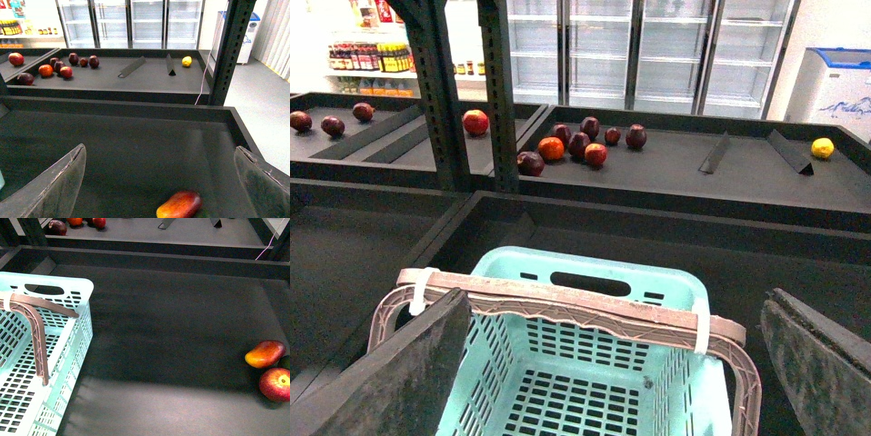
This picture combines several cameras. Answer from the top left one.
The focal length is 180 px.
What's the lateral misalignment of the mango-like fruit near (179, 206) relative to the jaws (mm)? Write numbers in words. Seventy-five millimetres right.
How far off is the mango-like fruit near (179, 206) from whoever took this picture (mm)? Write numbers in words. Four hundred thirty-eight millimetres.
